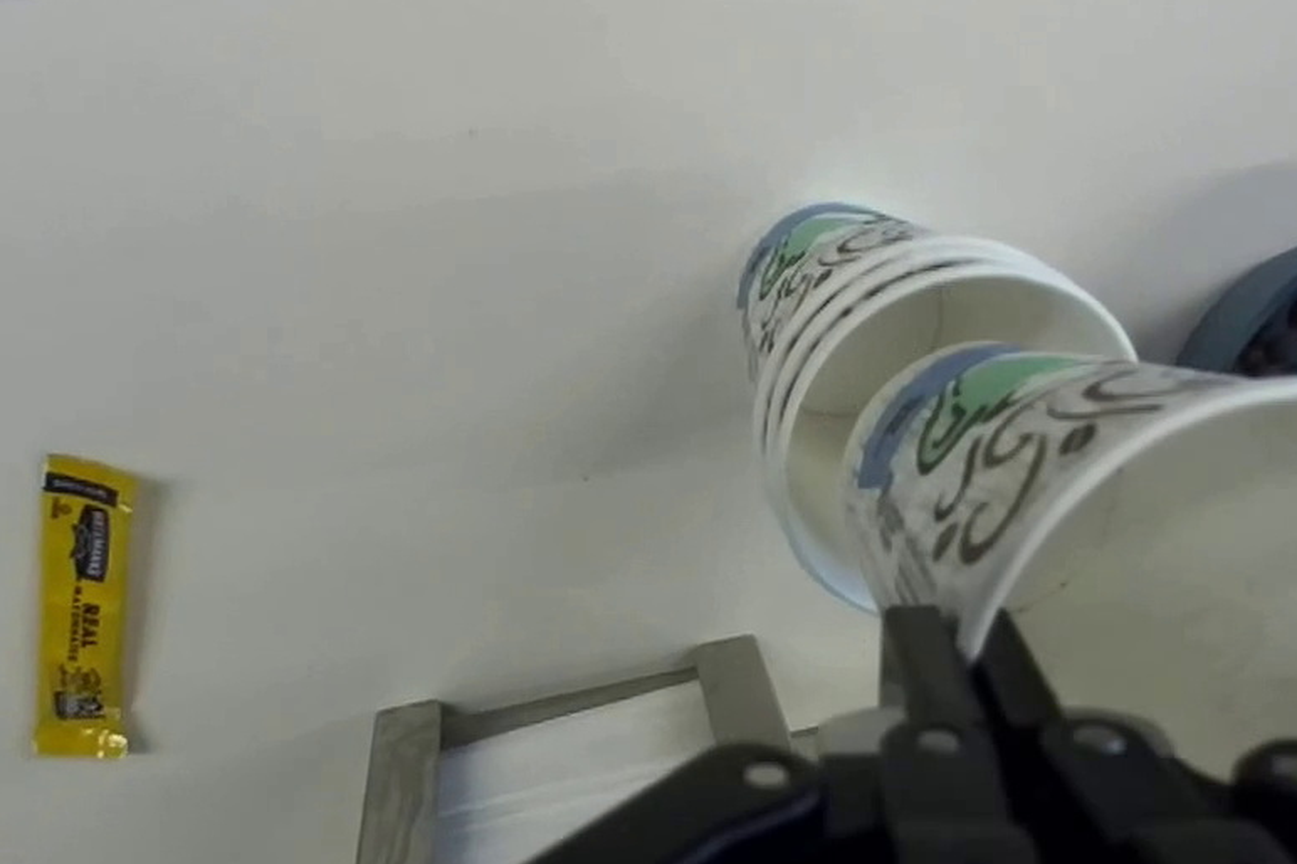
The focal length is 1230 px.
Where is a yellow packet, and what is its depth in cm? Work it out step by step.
Location: (86, 535)
Edges: (40, 606), (123, 609)
Span in the image = sqrt((123 - 40)^2 + (609 - 606)^2) = 83 px
Real span: about 2.6 cm
Distance from the camera = focal length * real span / span in the image = 1230 * 2.6 / 83 = 38.5 cm
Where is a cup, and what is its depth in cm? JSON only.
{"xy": [869, 288], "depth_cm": 24.3}
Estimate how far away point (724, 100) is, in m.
0.363
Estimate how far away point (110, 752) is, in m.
0.418
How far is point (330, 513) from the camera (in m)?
0.399
